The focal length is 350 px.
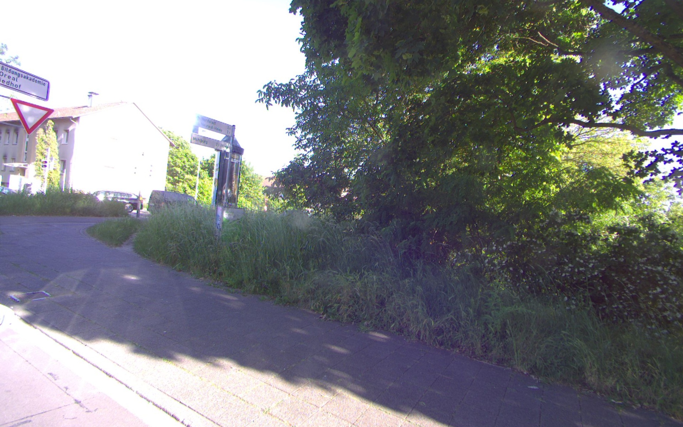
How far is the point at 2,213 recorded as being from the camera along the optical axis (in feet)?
37.5

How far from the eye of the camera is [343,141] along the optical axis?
337 inches

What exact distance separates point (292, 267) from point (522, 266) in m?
4.29

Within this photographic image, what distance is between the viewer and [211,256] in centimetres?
665

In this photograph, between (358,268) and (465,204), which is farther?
(465,204)

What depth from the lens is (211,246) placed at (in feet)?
23.1

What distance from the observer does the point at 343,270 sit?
6204 mm

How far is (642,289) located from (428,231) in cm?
363

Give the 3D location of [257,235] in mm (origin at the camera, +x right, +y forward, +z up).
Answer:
(-1614, 6630, -233)

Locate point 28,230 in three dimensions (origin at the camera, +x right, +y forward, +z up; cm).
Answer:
(-819, 916, -19)

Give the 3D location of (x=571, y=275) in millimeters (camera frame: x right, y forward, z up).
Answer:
(3859, 5921, -857)

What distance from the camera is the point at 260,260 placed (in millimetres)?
6414

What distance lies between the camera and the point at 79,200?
1397cm

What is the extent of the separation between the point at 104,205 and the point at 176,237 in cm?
931

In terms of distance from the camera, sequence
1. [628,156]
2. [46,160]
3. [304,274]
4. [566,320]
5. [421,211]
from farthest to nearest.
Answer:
[46,160] > [421,211] > [628,156] > [304,274] > [566,320]

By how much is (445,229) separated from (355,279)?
3339 millimetres

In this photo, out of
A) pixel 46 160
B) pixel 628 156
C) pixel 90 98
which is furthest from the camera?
pixel 90 98

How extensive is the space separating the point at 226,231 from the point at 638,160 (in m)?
8.27

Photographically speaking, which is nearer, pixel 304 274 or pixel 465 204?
pixel 304 274

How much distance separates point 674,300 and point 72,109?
50795mm

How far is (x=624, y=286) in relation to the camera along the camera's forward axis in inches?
245

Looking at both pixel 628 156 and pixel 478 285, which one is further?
pixel 628 156

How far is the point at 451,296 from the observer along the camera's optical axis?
5.10 metres
